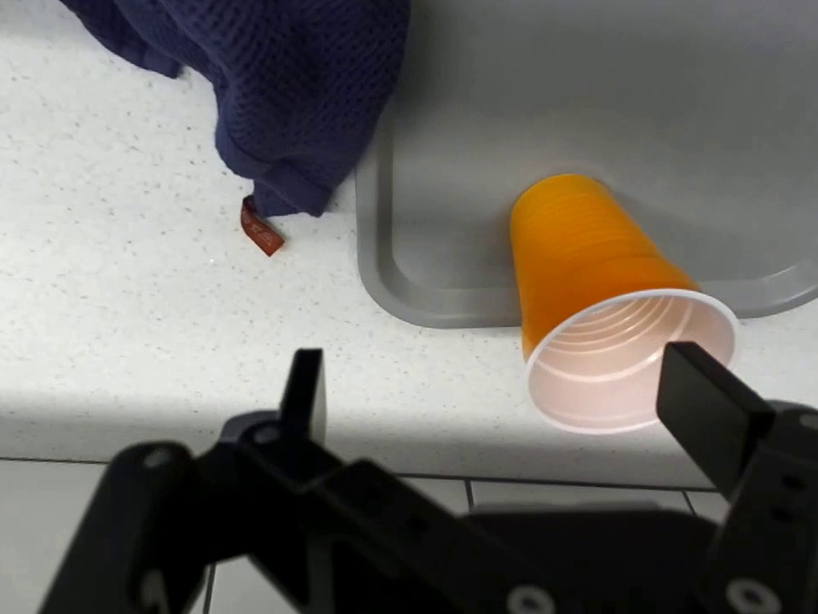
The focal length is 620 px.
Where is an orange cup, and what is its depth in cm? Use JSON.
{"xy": [632, 288], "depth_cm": 24.3}
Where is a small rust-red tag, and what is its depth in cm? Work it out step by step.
Pixel: (262, 233)
Endpoints: (242, 206), (275, 251)
Size in pixels = sqrt((275 - 242)^2 + (251 - 206)^2) = 56 px
Real size ≈ 3.2 cm
Distance from the camera = focal length * real size / size in pixels = 620 * 3.2 / 56 = 35.4 cm
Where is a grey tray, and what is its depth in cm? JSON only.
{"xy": [728, 105], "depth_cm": 31.9}
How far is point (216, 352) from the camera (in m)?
0.424
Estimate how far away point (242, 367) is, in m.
0.435
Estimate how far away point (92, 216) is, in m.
0.349
